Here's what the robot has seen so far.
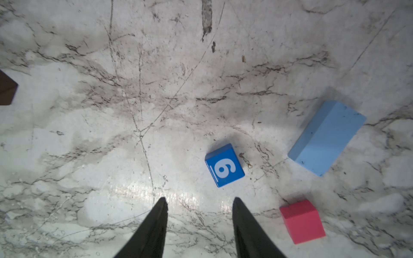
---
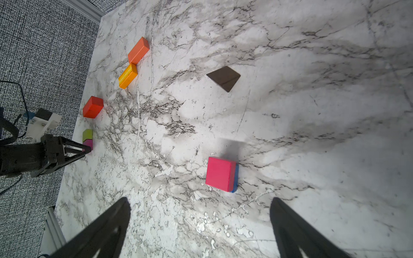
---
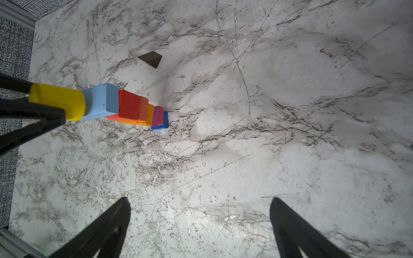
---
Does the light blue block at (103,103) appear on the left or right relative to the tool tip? Left
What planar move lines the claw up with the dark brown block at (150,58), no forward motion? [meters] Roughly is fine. 0.09 m to the left, 0.07 m up
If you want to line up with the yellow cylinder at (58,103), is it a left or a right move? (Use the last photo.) Left
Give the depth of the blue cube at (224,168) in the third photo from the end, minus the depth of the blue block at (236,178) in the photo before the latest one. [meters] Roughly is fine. -0.03 m
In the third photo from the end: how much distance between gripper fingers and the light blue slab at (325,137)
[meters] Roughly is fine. Approx. 0.12 m
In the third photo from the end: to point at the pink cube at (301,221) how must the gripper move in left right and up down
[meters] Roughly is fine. 0.10 m to the right, 0.05 m down
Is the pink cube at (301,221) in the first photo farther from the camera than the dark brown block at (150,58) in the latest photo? Nope
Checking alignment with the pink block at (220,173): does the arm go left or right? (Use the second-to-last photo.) Right
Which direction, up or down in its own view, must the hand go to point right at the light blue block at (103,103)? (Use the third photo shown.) Up
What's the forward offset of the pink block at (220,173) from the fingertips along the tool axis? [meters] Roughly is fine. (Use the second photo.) Approx. 0.06 m
